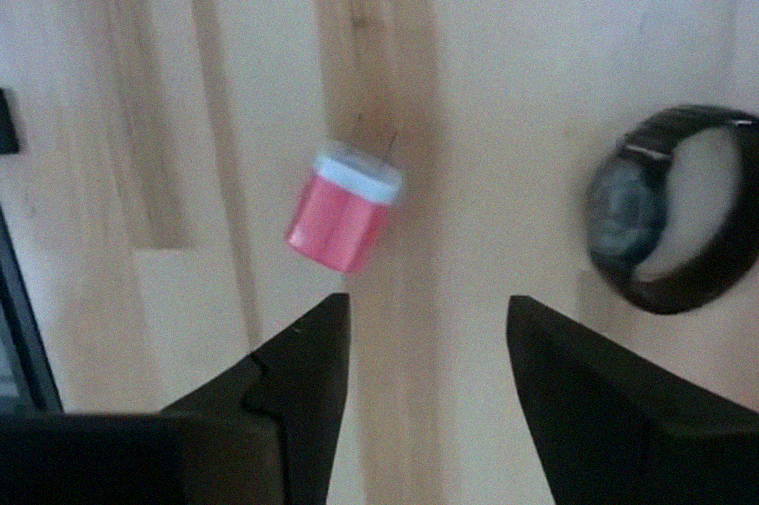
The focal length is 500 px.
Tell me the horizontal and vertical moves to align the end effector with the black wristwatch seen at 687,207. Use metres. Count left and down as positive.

-0.097, -0.002

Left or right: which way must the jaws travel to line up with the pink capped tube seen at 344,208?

left

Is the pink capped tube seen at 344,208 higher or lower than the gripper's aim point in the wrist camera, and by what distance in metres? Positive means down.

-0.006

